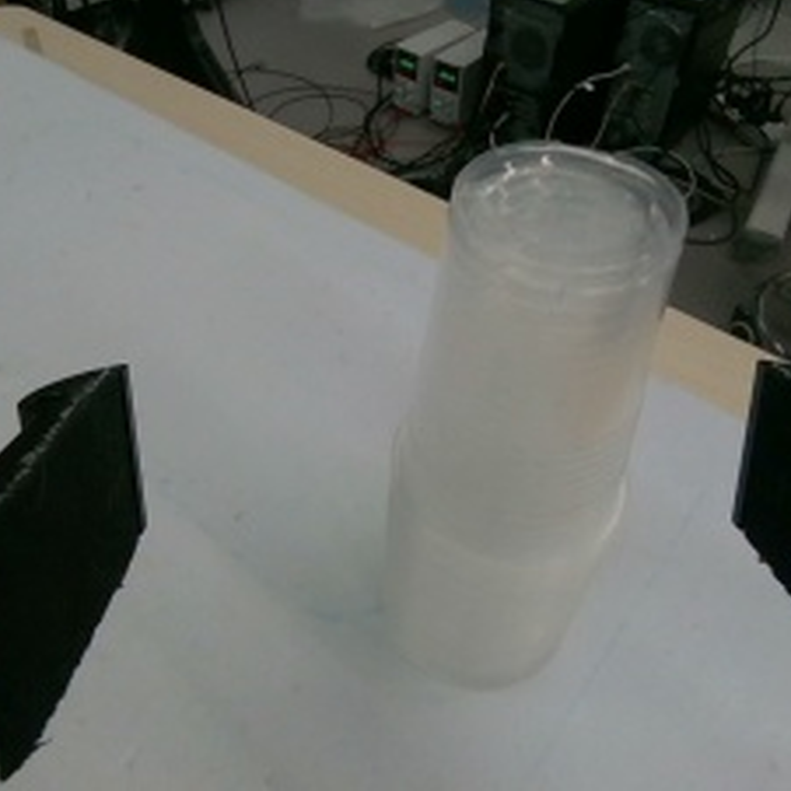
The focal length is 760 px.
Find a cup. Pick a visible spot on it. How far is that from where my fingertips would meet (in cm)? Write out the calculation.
Where the fingertips would meet: at (416, 414), depth ~ 11.2 cm
Cup: at (512, 435), depth ~ 18.4 cm
Ahead = object depth - fingertip depth = 18.4 - 11.2 = 7.2 cm
Right of the fingertips ~ 2.9 cm
Down from the fingertips ~ 0.9 cm
Straight-line distance = sqrt(ahead**2 + right**2 + down**2) = sqrt(7.2**2 + 2.9**2 + 0.9**2) = 7.8 cm
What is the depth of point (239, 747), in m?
0.26
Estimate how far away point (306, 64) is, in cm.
207.2
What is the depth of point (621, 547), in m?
0.31
